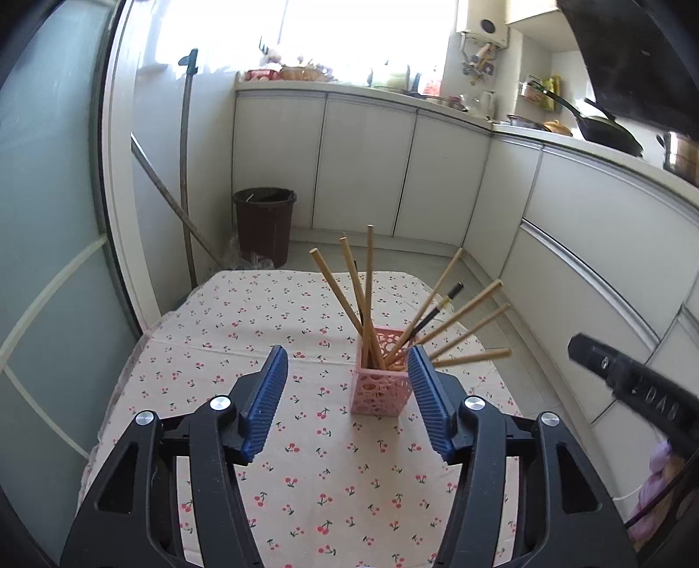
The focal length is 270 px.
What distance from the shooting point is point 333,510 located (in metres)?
0.21

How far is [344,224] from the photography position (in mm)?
1272

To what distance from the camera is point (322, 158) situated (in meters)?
1.08

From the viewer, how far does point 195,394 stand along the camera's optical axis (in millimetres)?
304

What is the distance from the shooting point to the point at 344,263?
1207 mm

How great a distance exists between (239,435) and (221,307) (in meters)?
0.45

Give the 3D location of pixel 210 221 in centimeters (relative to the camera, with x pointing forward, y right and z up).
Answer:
(93.2, -53.7, 24.8)

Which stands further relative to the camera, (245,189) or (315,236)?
(315,236)

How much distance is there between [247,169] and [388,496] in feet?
4.06

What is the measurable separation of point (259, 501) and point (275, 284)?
1.354 feet

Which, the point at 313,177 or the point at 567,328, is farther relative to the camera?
the point at 313,177

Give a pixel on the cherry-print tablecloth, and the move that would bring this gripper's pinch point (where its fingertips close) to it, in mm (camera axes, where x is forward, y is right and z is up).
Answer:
(218, 350), offset (250, -204, -66)

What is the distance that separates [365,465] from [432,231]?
123.2cm

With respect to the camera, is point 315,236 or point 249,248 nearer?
point 249,248

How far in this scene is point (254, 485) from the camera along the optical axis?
0.730 ft

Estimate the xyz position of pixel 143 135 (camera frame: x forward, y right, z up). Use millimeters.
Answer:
(402, -463, 339)

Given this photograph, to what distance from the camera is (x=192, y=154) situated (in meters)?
0.68

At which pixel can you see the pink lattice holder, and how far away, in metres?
[379,393], 0.300 metres

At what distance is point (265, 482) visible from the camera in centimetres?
22.9
